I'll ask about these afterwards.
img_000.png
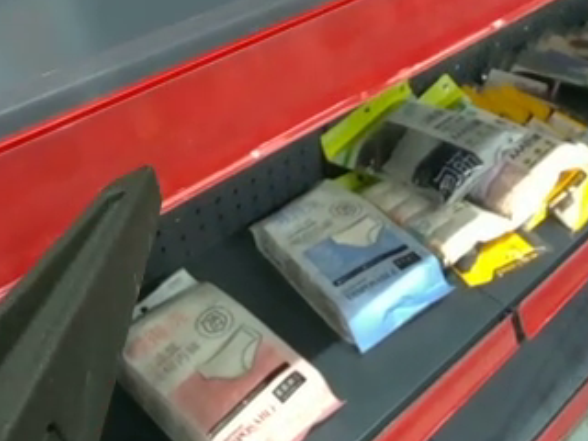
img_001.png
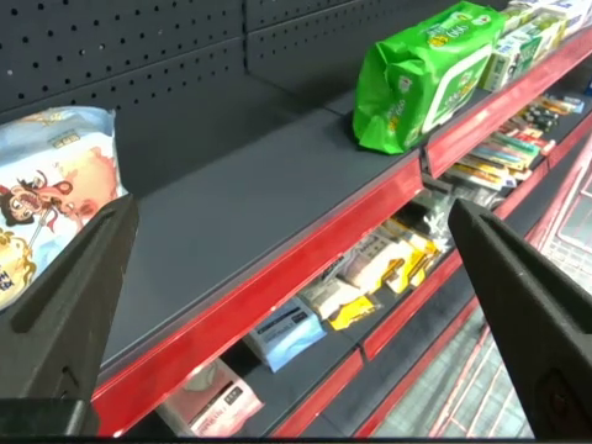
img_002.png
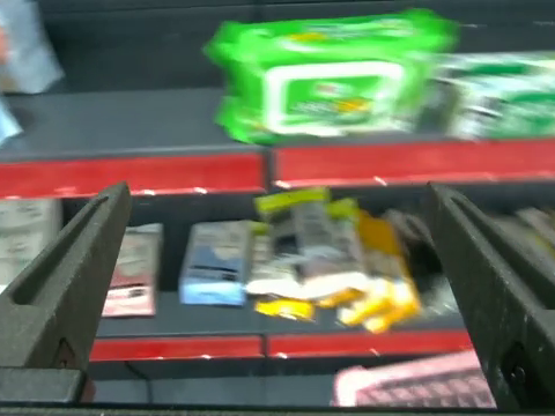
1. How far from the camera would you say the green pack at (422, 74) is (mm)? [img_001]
Approximately 386 mm.
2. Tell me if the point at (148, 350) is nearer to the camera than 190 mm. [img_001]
No.
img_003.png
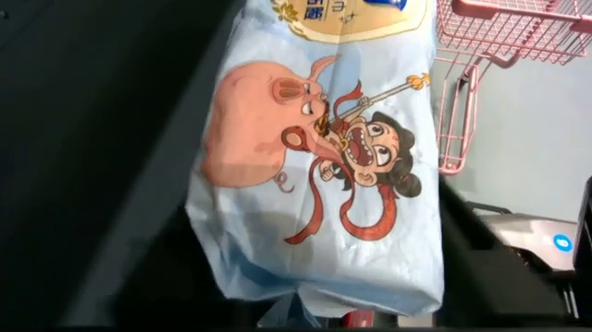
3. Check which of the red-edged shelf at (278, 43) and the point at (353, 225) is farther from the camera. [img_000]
Looks like the point at (353, 225).
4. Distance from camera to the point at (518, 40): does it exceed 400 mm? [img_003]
Yes.
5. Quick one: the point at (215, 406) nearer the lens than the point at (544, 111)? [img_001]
Yes.
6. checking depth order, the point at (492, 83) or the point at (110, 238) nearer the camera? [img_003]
That would be the point at (110, 238).
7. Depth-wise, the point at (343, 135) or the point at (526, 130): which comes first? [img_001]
The point at (343, 135) is in front.
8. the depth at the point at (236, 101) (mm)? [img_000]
Approximately 209 mm.
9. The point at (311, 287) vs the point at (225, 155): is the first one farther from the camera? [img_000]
Yes.
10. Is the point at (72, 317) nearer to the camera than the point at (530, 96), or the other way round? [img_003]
The closer one is the point at (72, 317).
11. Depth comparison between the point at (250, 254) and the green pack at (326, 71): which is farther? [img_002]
The point at (250, 254).
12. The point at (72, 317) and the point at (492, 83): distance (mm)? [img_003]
1644 mm or so.
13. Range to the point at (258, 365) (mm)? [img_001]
703 mm.
